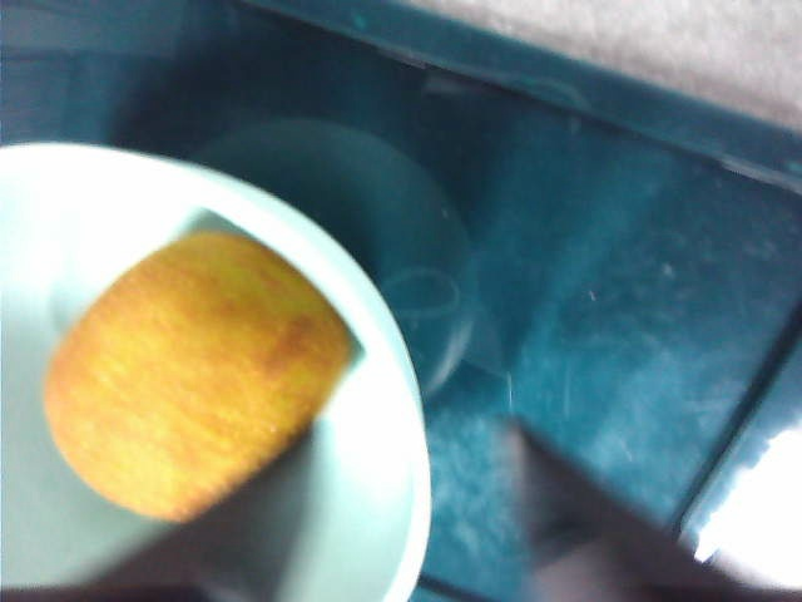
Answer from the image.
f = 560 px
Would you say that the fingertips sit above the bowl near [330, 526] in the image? Yes
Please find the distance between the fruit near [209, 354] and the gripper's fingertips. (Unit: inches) Approx. 1.9 in
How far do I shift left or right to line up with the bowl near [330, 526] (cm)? 1.8 cm to the left
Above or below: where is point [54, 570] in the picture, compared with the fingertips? Below
